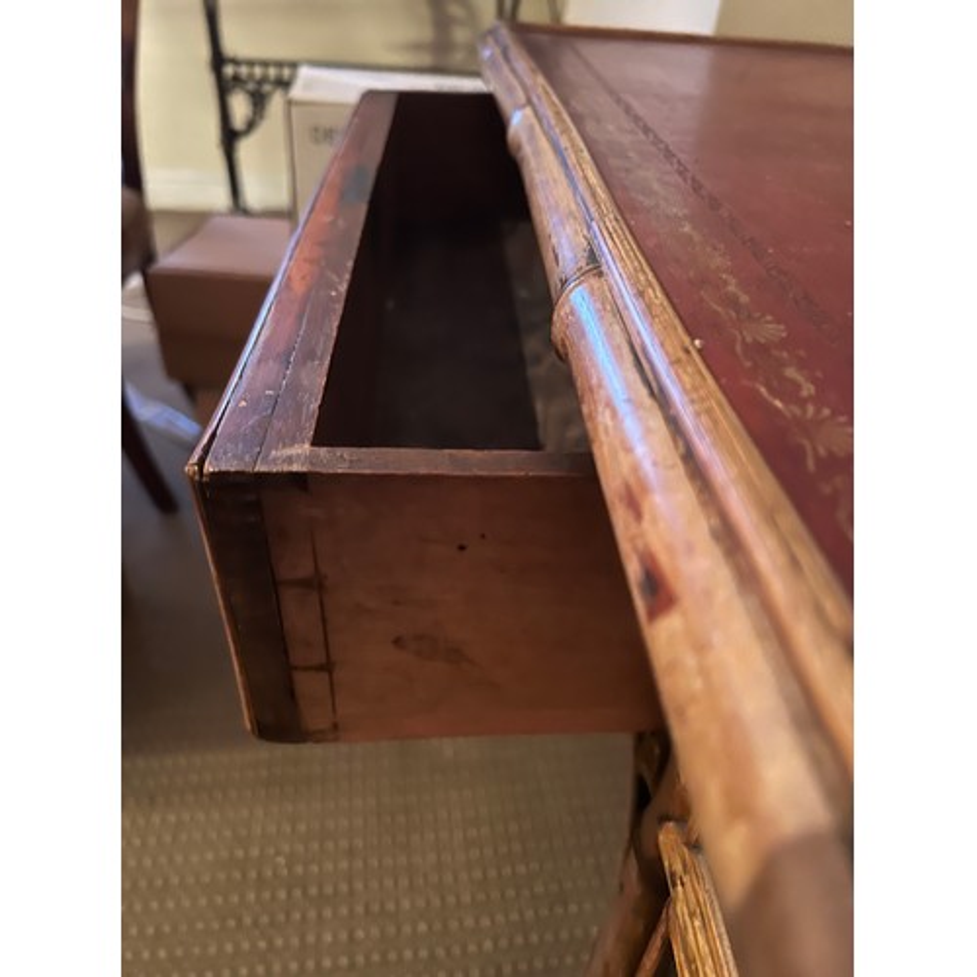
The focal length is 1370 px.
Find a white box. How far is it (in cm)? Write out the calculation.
Location: (335, 110)
Edges: (290, 147), (477, 77)
Apparent span = √((477 - 290)² + (147 - 77)²) = 200 px
Physical span ≈ 32.0 cm
Depth = focal length · physical span / apparent span = 1370 · 32.0 / 200 = 219.2 cm
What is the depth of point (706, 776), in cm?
63.9
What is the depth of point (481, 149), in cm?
180.0
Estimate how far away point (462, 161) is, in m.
1.814
